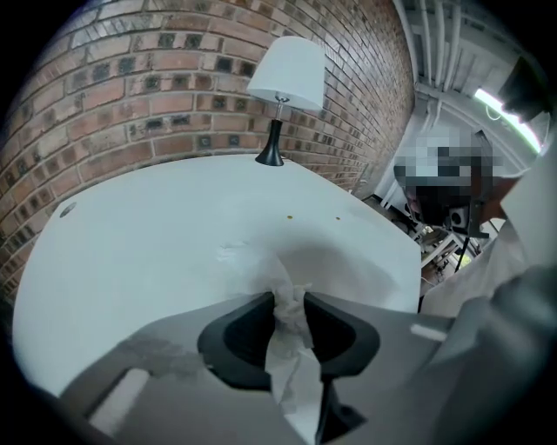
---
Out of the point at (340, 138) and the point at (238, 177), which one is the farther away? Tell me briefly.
Looks like the point at (340, 138).
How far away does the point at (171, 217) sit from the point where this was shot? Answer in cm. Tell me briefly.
15.4 centimeters from the camera.
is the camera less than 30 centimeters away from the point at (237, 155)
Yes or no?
no
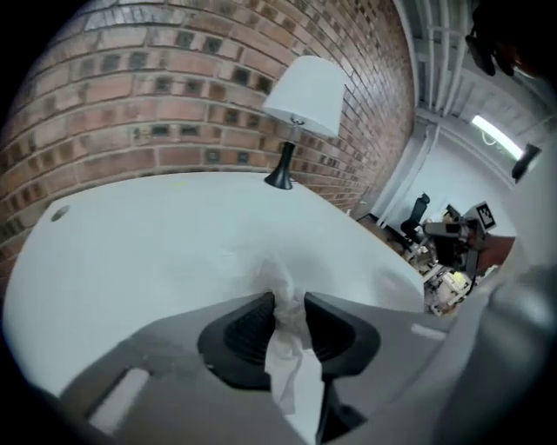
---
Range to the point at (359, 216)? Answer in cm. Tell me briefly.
Roughly 215.2 centimeters.
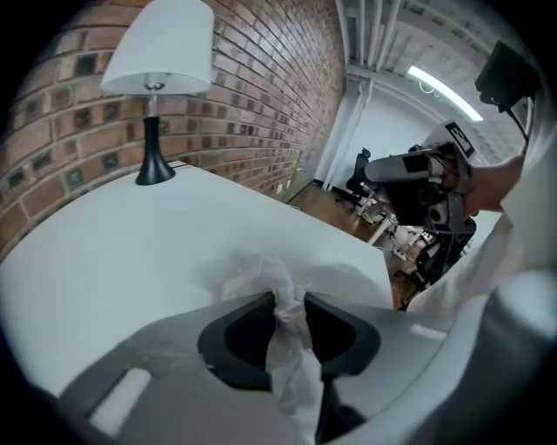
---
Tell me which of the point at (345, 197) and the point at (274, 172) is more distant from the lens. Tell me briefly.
The point at (345, 197) is farther.
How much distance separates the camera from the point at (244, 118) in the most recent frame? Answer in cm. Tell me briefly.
That's 48.8 centimeters.
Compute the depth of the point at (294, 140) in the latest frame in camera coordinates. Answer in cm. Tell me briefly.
105.3 centimeters or so.
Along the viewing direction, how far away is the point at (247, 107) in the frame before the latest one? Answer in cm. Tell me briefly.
Maybe 29.7 centimeters.
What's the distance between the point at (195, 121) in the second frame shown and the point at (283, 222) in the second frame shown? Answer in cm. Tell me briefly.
Estimated: 34.6 centimeters.
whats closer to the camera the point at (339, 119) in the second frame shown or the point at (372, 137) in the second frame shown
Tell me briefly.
The point at (339, 119) in the second frame shown sits closer.
